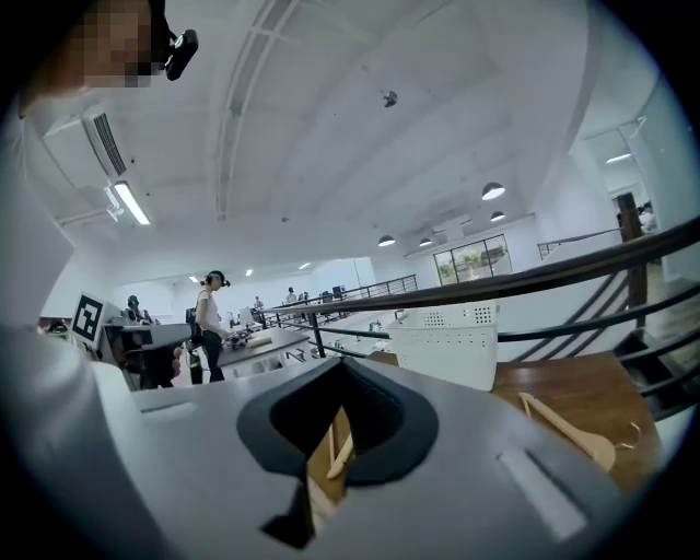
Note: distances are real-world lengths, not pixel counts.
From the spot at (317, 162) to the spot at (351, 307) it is 314 centimeters.
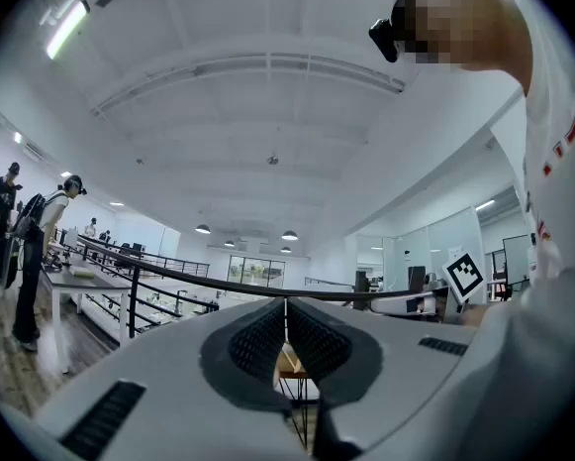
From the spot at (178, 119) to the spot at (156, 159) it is 185 centimeters.
